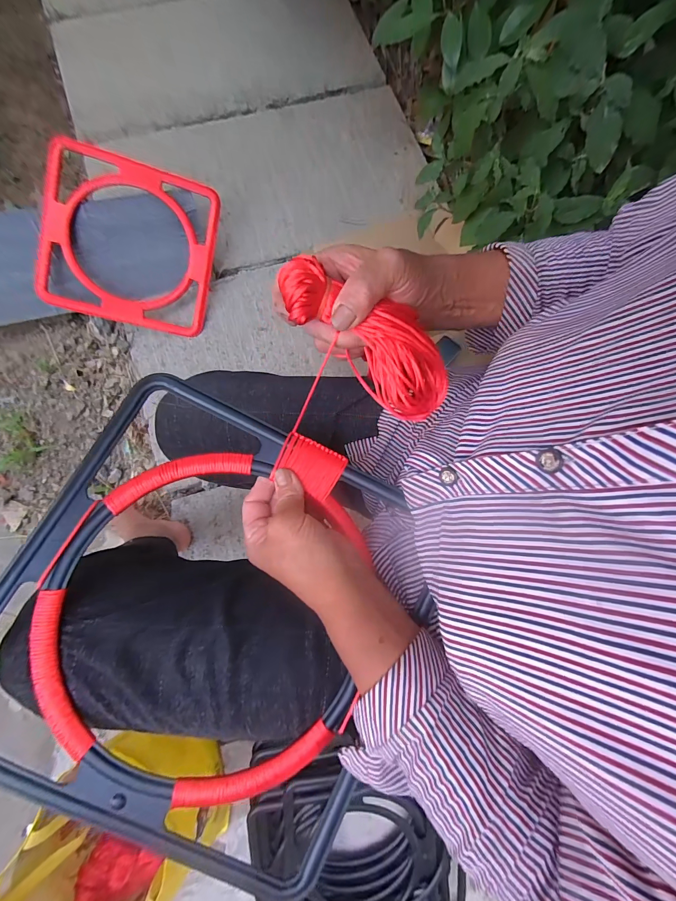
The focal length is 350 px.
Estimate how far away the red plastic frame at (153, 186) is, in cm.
75.8
